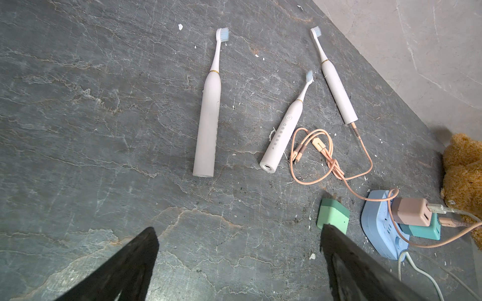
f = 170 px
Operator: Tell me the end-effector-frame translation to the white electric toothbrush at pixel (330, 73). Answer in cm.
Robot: right: 19.3 cm, up: 5.1 cm, forward: 32.4 cm
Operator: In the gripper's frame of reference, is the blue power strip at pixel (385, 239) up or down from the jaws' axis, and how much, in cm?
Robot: down: 18.5 cm
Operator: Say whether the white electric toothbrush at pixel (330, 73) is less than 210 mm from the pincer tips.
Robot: no
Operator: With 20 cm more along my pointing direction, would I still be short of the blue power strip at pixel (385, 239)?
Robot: no
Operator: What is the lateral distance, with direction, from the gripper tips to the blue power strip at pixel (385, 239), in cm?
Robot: right: 25.4 cm
